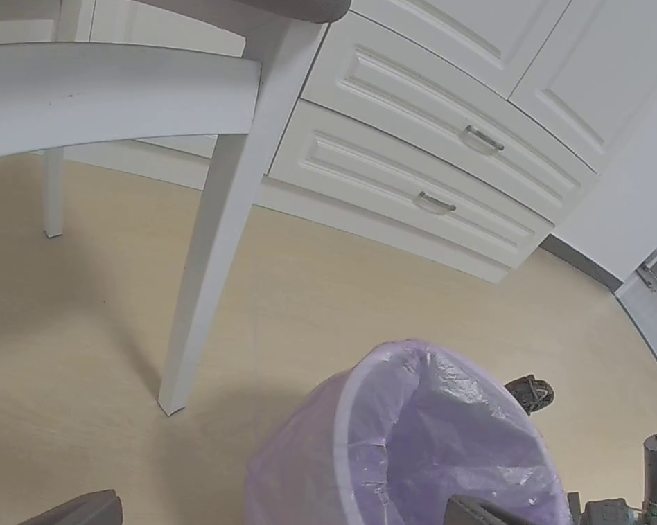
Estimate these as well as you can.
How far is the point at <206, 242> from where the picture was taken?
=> 24.0 centimeters.
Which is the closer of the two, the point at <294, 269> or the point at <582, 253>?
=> The point at <294, 269>.
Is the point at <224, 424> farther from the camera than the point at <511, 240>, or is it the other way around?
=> The point at <511, 240>.
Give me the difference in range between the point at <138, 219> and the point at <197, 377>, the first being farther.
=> 18.4 centimeters.
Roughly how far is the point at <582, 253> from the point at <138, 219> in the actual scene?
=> 220.4 centimeters.
